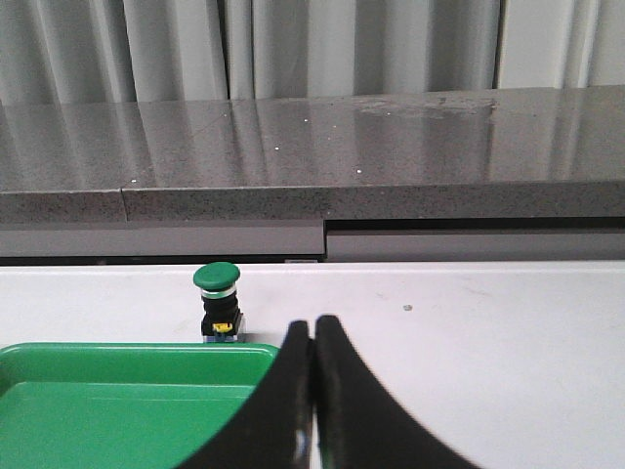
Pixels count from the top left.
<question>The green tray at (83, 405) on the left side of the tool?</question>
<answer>yes</answer>
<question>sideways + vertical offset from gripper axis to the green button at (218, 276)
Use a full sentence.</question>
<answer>The sideways and vertical offset from the gripper's axis to the green button at (218, 276) is 7.9 centimeters left and 10.7 centimeters down.</answer>
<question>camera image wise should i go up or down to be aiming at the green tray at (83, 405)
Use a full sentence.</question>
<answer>In my own camera frame, to point at the green tray at (83, 405) I have to go down.</answer>
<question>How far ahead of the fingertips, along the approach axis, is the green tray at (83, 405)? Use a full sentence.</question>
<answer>The approach-axis offset between the TCP and the green tray at (83, 405) is 20.1 centimeters.</answer>
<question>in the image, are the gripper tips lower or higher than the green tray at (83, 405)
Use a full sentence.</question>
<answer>In the image, the gripper tips appear higher than the green tray at (83, 405).</answer>
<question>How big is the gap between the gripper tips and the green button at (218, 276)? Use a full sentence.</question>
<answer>The gap between the jaw tips and the green button at (218, 276) is about 28.7 centimeters.</answer>
